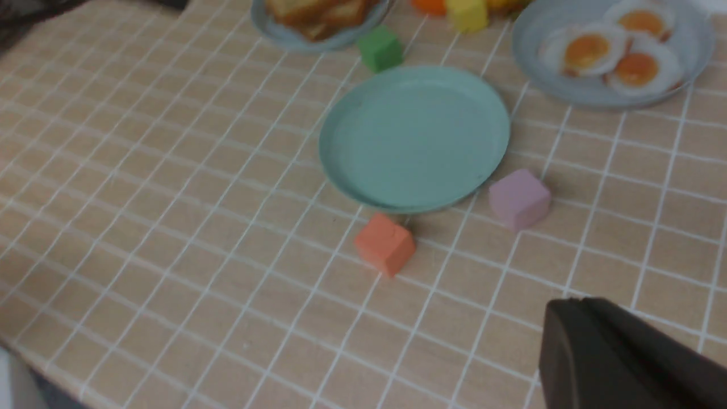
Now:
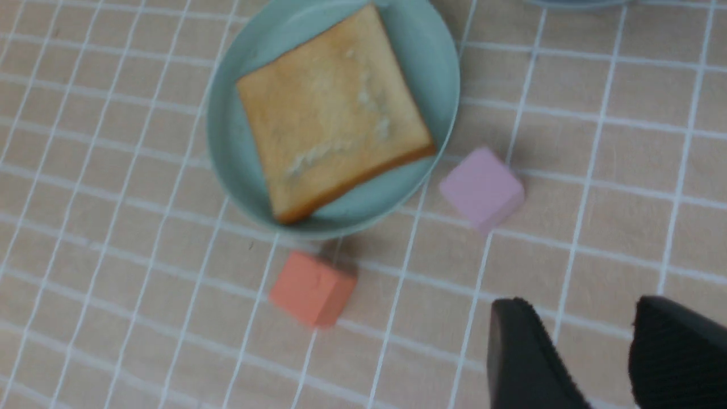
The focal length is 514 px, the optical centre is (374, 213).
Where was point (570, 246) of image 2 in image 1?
[578, 246]
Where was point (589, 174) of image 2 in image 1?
[595, 204]
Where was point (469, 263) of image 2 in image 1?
[503, 249]
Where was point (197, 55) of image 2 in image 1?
[317, 98]
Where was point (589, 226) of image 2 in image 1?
[592, 235]
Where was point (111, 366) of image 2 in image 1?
[201, 288]
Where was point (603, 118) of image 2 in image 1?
[606, 173]
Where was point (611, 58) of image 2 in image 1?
[614, 139]
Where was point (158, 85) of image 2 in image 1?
[283, 112]
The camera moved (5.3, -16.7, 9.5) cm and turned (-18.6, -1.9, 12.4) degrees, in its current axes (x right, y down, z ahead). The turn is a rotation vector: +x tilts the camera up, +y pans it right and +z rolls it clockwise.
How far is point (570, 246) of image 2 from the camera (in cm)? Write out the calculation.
In image 1: (578, 246)
Lens distortion: small
Without the rotation = (578, 246) rotated by (18.6, 1.9, -12.4) degrees = (592, 26)
Parallax in y = 26 - 246 = -220 px
Pixels from centre = 26 - 213 = -187 px
Depth = (focal length * move down - pixels from centre * move ahead) / parallax = (514 * (-16.7) - (-187) * 9.5) / (-220) = (-8583.8 - (-1776.5)) / (-220) = -6807.3 / (-220) = 30.9 cm
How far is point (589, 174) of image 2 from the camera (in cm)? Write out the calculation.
In image 1: (595, 204)
Lens distortion: small
Without the rotation = (595, 204) rotated by (18.6, 1.9, -12.4) degrees = (607, -26)
Parallax in y = -26 - 174 = -200 px
Pixels from centre = -26 - 213 = -239 px
Depth = (focal length * move down - pixels from centre * move ahead) / parallax = (514 * (-16.7) - (-239) * 9.5) / (-200) = (-8583.8 - (-2270.5)) / (-200) = -6313.3 / (-200) = 31.6 cm
